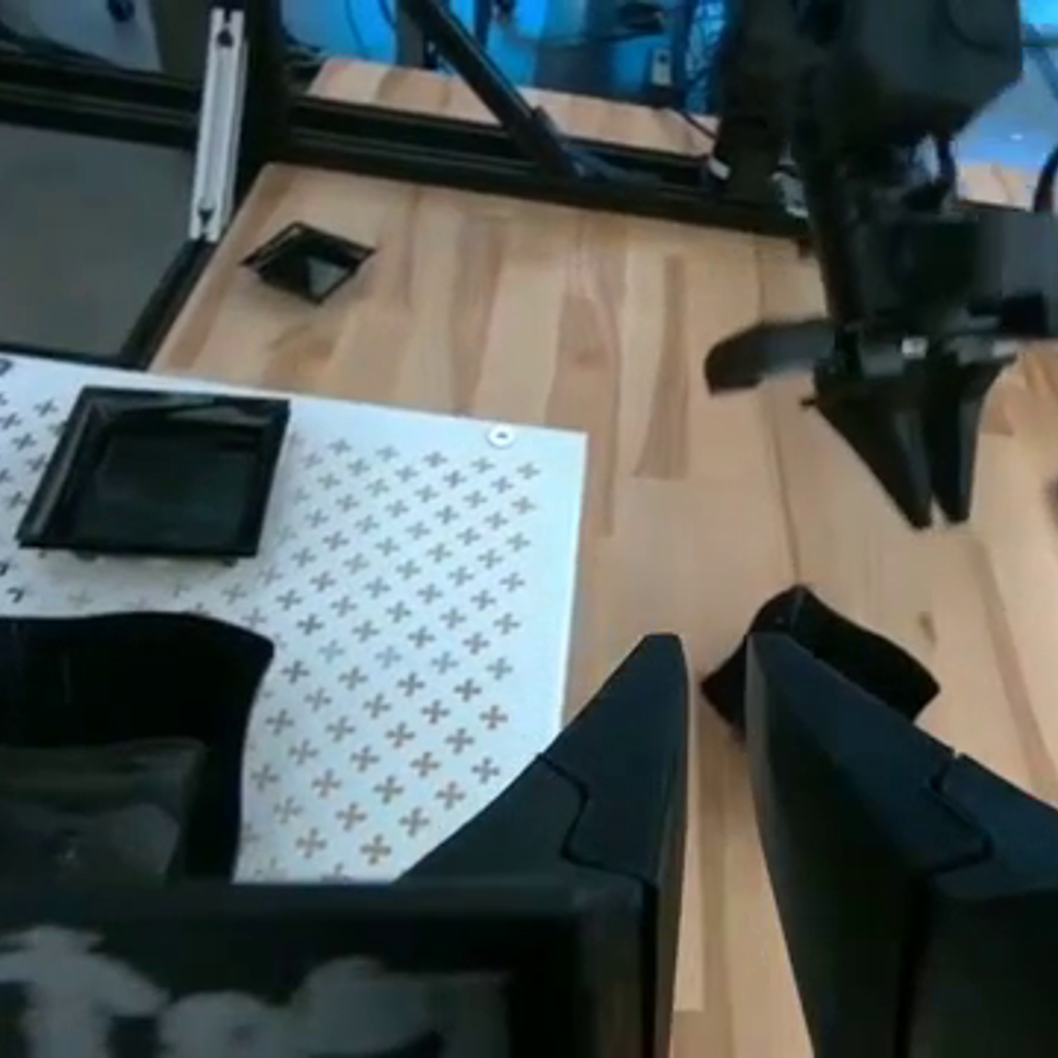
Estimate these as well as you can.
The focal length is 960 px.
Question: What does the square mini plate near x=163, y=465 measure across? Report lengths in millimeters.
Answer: The breadth of the square mini plate near x=163, y=465 is about 62 millimeters.

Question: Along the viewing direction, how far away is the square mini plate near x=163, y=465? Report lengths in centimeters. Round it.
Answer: The camera is separated from the square mini plate near x=163, y=465 by 29 centimeters.

